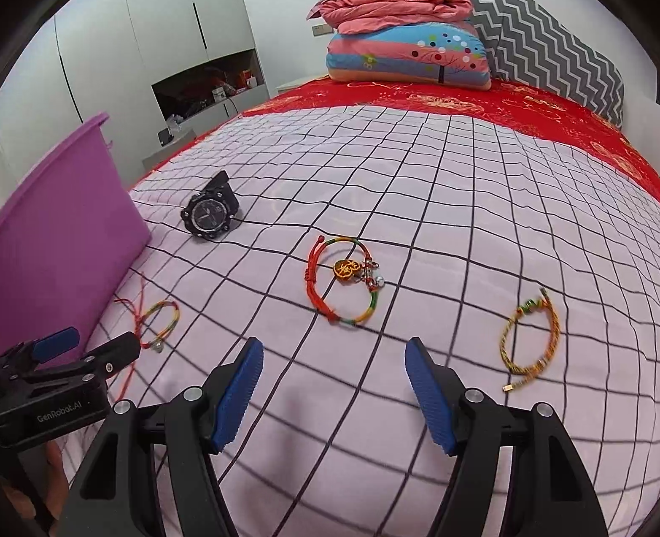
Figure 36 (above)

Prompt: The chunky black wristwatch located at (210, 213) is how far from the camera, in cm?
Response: Approx. 25.1cm.

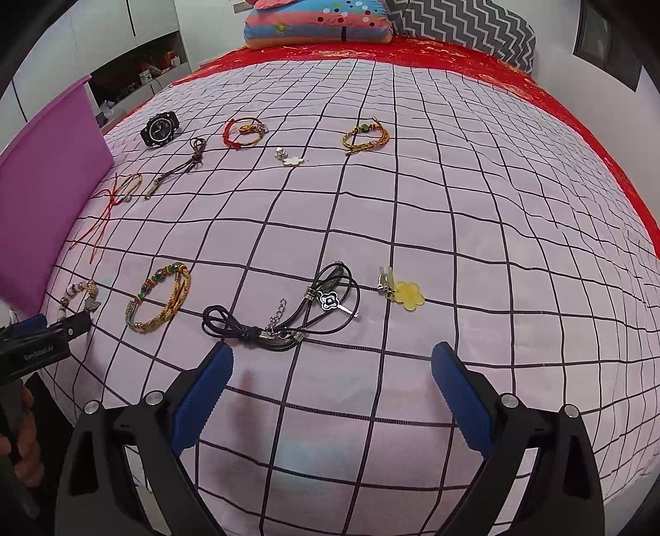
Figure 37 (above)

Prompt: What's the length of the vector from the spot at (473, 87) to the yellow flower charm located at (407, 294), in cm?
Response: Approx. 60.9cm.

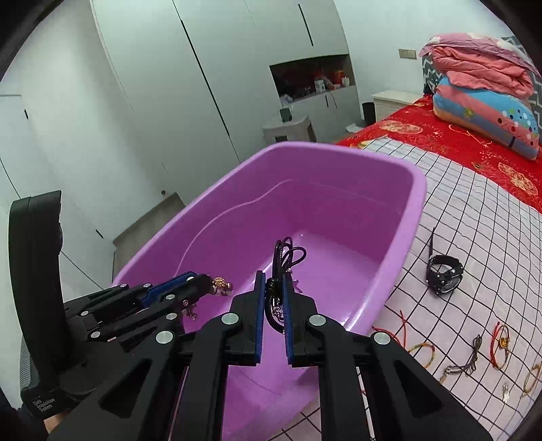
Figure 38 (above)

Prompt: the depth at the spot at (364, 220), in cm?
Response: Approx. 29.0cm.

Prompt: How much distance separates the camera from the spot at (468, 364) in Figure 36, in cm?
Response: Approx. 13.3cm.

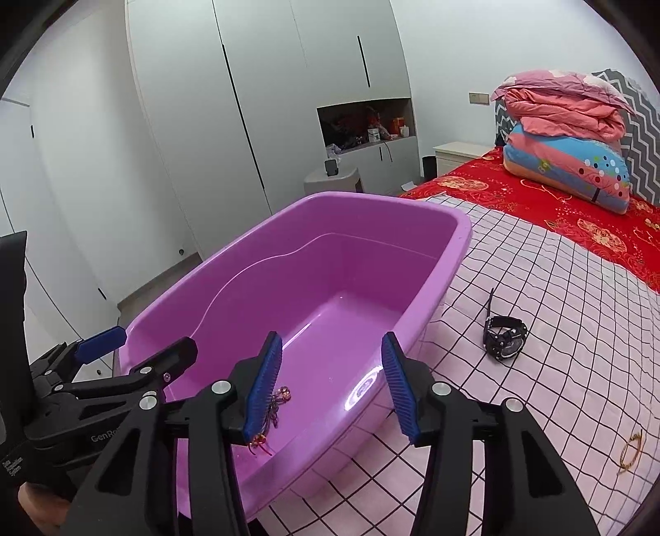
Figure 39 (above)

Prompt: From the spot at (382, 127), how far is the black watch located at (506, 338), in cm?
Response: Approx. 212.6cm.

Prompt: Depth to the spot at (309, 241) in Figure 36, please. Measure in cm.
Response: Approx. 22.5cm.

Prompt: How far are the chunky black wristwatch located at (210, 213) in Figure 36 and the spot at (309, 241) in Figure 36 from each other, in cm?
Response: Approx. 11.7cm.

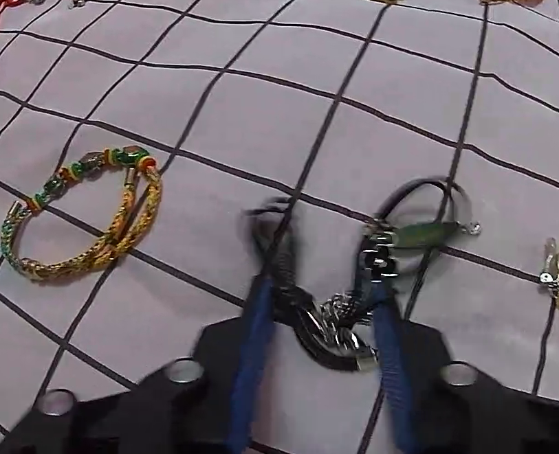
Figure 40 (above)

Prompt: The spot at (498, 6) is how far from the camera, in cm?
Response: Approx. 17.5cm.

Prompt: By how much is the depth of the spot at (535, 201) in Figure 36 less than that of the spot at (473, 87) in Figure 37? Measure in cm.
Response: 17.7cm.

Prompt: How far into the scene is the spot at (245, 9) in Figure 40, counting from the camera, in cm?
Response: Approx. 18.2cm.

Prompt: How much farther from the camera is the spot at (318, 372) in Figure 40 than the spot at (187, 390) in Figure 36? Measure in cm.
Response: 3.8cm.

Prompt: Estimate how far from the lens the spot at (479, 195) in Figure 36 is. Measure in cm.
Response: Approx. 24.0cm.

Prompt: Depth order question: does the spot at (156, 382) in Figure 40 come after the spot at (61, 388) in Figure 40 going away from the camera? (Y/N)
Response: N.

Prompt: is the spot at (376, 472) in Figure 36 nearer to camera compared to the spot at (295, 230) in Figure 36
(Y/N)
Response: Y.

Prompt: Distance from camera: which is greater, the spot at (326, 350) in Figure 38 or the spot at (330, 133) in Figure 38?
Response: The spot at (330, 133) in Figure 38.

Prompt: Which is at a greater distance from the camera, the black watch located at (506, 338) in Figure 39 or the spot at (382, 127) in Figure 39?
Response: The spot at (382, 127) in Figure 39.

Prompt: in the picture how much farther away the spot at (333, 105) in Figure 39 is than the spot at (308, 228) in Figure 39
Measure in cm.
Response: Approx. 103.7cm.

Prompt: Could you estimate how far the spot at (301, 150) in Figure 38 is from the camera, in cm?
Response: Approx. 29.6cm.

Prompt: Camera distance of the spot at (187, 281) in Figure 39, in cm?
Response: Approx. 26.4cm.

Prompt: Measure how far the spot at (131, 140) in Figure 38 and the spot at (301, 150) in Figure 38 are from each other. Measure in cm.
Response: Approx. 181.1cm.

